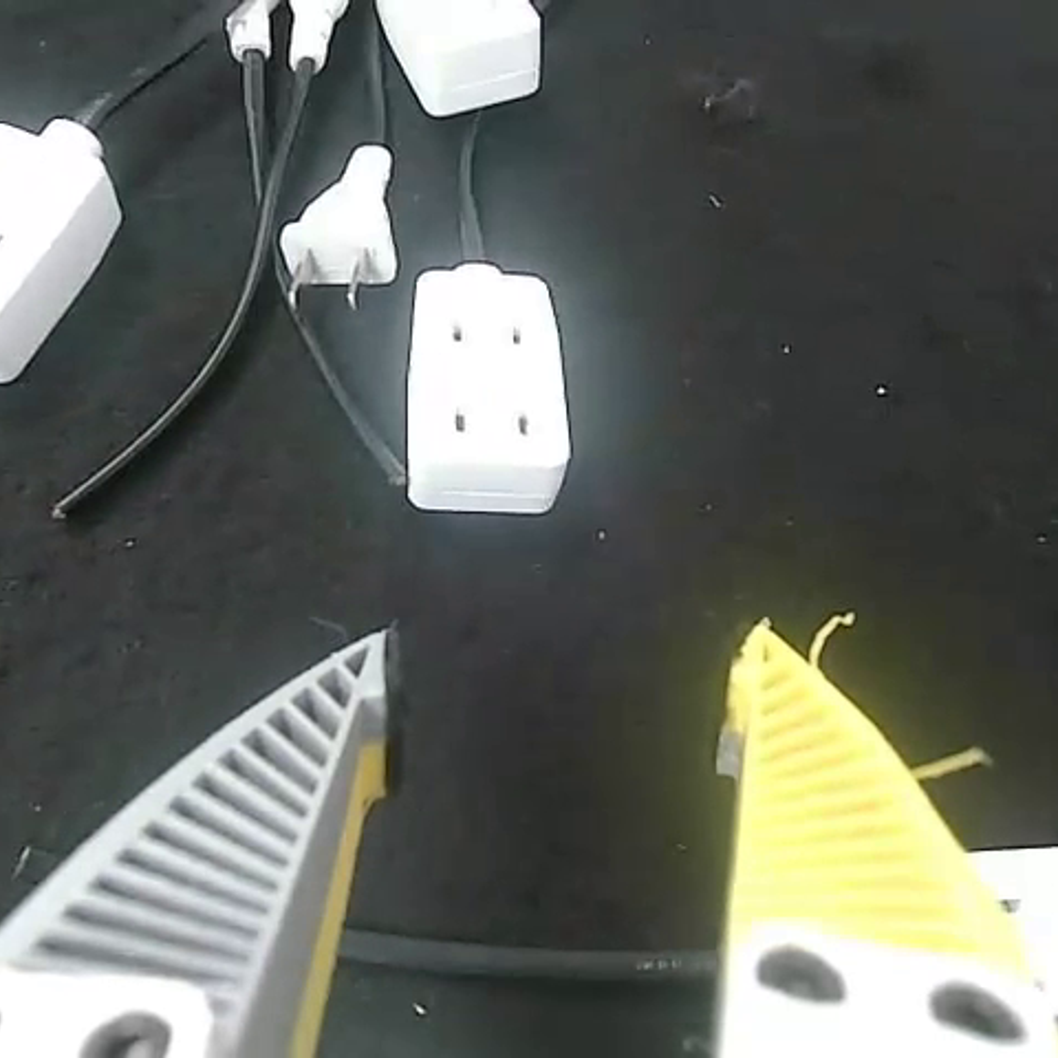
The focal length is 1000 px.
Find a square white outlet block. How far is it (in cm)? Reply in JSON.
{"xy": [459, 49], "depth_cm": 24.1}
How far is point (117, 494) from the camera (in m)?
0.197
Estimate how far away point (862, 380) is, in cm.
23.3
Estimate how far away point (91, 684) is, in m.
0.178
